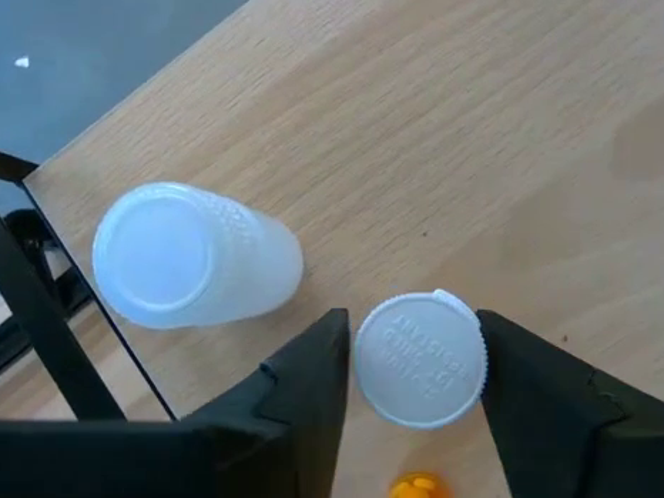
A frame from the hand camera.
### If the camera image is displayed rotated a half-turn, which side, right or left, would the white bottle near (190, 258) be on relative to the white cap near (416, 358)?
right

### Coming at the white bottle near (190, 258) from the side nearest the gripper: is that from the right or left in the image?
right

